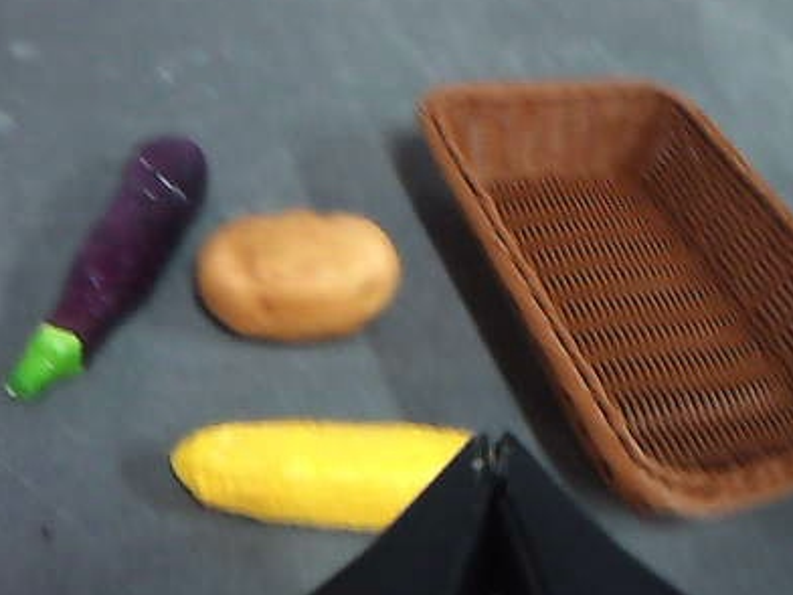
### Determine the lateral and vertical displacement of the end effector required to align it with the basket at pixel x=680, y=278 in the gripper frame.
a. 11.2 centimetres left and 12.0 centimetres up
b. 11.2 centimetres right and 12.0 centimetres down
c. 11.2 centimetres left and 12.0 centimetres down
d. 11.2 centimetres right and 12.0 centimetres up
b

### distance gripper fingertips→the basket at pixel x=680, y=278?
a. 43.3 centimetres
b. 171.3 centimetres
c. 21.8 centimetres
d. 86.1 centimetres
a

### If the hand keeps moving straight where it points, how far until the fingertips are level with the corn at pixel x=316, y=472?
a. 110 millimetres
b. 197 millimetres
b

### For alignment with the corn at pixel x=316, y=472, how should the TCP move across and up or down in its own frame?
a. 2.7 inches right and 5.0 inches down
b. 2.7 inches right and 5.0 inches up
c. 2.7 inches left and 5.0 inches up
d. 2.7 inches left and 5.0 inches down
d

